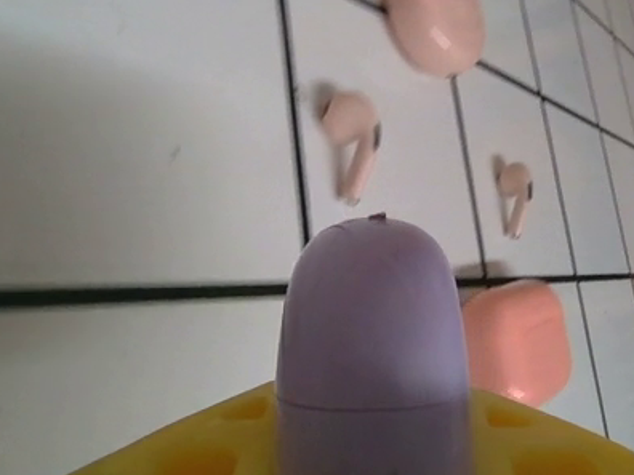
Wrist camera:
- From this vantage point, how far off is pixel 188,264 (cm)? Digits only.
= 14.3
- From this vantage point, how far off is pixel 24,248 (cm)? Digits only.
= 11.7
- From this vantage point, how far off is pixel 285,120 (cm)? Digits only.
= 17.5
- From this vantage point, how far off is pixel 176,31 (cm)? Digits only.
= 15.2
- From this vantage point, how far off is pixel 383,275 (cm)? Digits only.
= 6.4
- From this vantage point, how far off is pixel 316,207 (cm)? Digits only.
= 17.8
